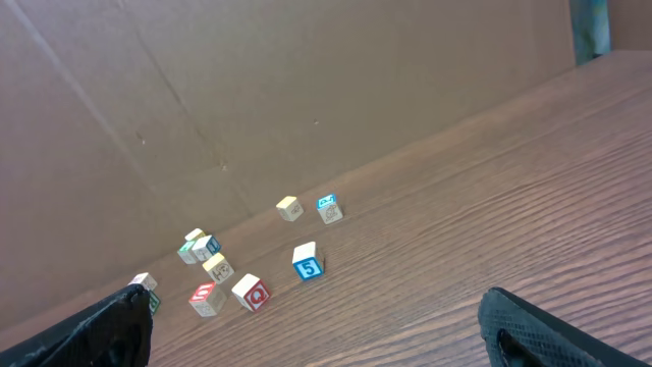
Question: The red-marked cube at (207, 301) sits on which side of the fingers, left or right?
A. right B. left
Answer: B

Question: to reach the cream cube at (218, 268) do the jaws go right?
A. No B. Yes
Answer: A

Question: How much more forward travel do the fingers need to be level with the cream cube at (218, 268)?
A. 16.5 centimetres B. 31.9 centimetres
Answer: B

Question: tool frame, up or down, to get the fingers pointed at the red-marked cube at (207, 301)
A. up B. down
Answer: B

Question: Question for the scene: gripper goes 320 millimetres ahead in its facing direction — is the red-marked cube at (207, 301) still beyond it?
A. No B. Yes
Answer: A

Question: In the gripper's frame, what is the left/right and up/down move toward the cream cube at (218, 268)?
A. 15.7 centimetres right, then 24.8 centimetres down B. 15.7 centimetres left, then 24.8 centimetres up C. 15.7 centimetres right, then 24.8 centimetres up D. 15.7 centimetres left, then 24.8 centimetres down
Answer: D

